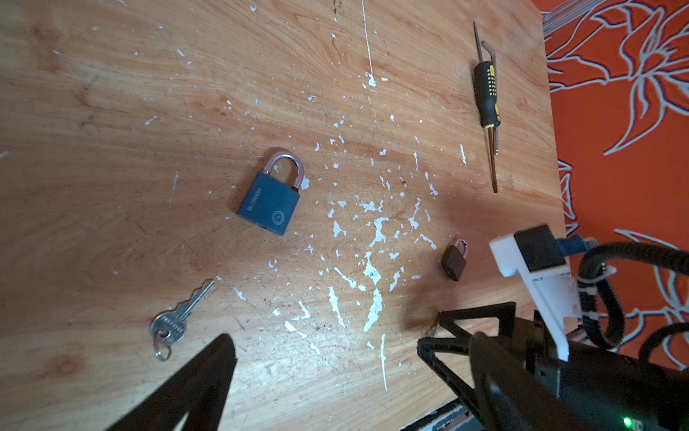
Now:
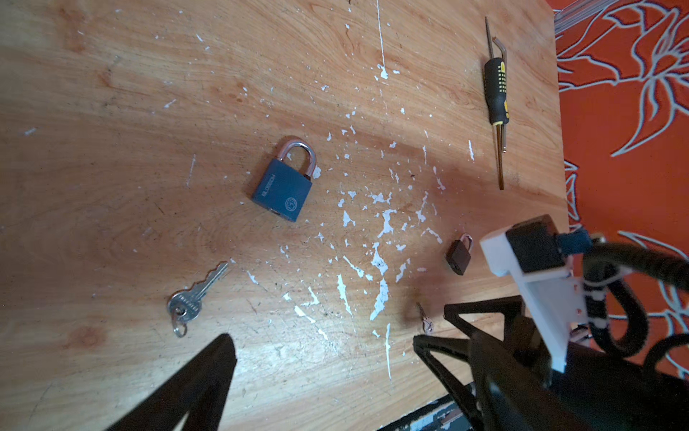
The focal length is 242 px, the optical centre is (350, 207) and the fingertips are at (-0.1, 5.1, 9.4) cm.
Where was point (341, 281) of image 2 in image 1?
[332, 293]
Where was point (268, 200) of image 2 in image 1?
[254, 214]
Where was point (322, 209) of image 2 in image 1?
[312, 221]
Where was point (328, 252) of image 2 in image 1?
[319, 264]
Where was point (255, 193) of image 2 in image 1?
[241, 208]
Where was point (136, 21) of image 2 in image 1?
[114, 38]
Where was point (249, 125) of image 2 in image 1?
[233, 138]
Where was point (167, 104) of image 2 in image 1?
[147, 121]
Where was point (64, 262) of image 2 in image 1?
[38, 288]
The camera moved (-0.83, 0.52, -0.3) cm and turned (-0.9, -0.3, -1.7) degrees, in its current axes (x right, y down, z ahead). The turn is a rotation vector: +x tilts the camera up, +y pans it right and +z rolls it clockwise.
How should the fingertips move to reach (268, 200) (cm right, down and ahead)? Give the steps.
In image 1: (254, 214)
Lens distortion: small
With the camera's turn undone = (254, 214) rotated by (0.9, 0.3, 1.7) degrees = (255, 207)
Disparity in x = 255 − 268 = -13 px
Pixels from centre = 255 − 350 = -95 px
Depth = (focal length × move right − pixels from centre × move ahead) ÷ disparity = (242 × (-0.83) − (-95) × (-0.3)) ÷ (-13) = (-200.86 − 28.5) ÷ (-13) = -229.36 ÷ (-13) = 17.6 cm
Right of the camera = (x − centre x) × depth ÷ focal length = (268 − 350) × 17.6 ÷ 242 = -6.0 cm
Down from the camera = (y − centre y) × depth ÷ focal length = (200 − 207) × 17.6 ÷ 242 = -0.5 cm
Offset = (right, down, depth) − fingertips = (-6.0, -0.5, 17.6) − (-0.1, 5.1, 9.4) = (-5.9, -5.6, 8.2) cm
Between the fingers? no
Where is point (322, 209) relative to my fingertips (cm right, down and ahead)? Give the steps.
In image 1: (312, 221)
Lens distortion: small
With the camera's turn undone = (312, 221) rotated by (0.9, 0.3, 1.7) degrees = (313, 216)
Disparity in x = 313 − 322 = -9 px, too small to triangulate
Depth by eye ≈ 22.1 cm
Right of the camera = (x − centre x) × depth ÷ focal length = (322 − 350) × 22.1 ÷ 242 = -2.6 cm
Down from the camera = (y − centre y) × depth ÷ focal length = (209 − 207) × 22.1 ÷ 242 = 0.2 cm
Offset = (right, down, depth) − fingertips = (-2.6, 0.2, 22.1) − (-0.1, 5.1, 9.4) = (-2.5, -4.9, 12.7) cm
Between the fingers? no
